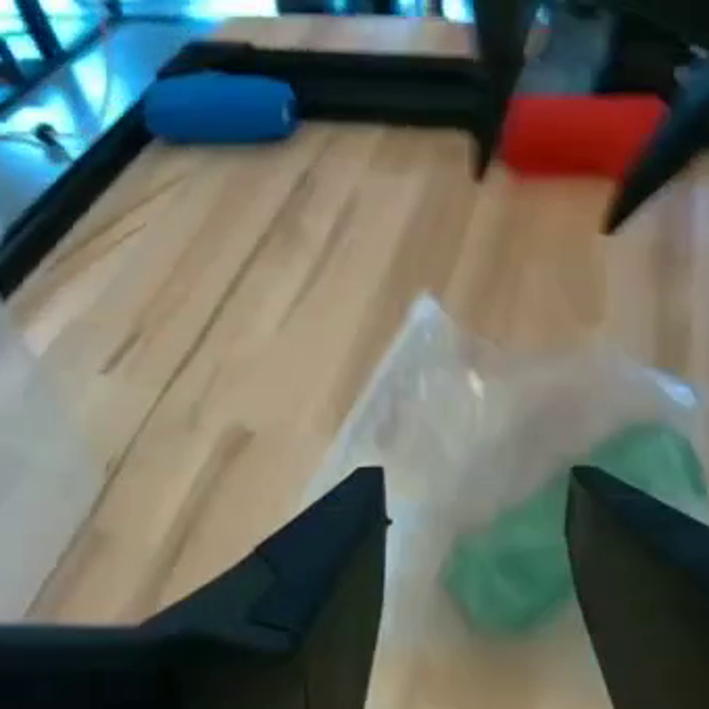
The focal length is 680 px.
Edge to edge, how wide is the blue roll @ 207,107?
a: 0.437 m b: 0.049 m c: 0.211 m d: 0.102 m
b

I need to know which is nearer the camera, the red roll @ 568,134 or the blue roll @ 207,107.
a: the blue roll b: the red roll
b

How much length does the blue roll @ 207,107 have?
a: 0.212 m b: 0.118 m
b

